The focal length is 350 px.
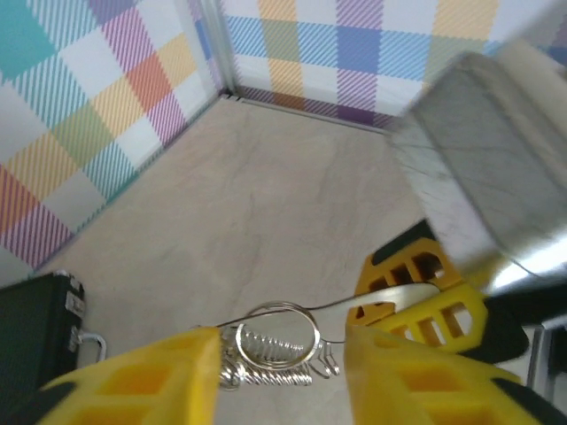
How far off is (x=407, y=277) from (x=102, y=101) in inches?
25.99

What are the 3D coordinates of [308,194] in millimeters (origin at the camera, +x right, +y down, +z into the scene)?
(54, -34, 619)

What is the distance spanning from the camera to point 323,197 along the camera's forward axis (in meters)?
0.610

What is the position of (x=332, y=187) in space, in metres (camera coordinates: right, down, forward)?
(0.097, -0.047, 0.622)

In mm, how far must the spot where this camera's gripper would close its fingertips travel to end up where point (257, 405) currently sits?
380

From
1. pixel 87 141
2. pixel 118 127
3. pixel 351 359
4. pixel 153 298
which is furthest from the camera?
pixel 118 127

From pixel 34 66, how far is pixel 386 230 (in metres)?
0.595

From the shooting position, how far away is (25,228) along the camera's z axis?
0.583m

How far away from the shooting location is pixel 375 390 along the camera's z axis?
6.7 cm

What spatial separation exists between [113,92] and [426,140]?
0.702 m

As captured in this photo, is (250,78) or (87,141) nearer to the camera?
(87,141)

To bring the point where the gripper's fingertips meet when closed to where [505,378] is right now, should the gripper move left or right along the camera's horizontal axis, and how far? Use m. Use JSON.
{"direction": "right", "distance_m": 0.041}

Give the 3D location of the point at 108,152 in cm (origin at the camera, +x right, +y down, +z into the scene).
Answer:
(-33.1, -11.9, 67.4)

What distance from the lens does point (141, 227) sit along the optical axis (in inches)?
24.75

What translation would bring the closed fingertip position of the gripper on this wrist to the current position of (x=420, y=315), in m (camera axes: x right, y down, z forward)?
(0.050, 0.001, 0.030)

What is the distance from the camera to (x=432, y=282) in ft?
0.393

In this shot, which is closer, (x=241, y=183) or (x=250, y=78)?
(x=241, y=183)

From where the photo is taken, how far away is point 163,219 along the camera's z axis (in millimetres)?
632

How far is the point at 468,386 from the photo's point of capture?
0.062 metres

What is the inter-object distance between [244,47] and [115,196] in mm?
447

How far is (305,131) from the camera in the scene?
73.0 cm

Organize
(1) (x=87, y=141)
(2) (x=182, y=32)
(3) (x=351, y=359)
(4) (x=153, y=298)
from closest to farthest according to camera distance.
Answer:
(3) (x=351, y=359) → (4) (x=153, y=298) → (1) (x=87, y=141) → (2) (x=182, y=32)

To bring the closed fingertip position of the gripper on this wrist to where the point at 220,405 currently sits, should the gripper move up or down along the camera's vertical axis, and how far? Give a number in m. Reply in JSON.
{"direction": "down", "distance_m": 0.200}

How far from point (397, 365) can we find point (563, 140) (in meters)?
0.049

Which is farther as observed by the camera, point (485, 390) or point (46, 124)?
point (46, 124)

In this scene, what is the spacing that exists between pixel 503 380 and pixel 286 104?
87.1 cm

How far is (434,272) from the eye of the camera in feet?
0.431
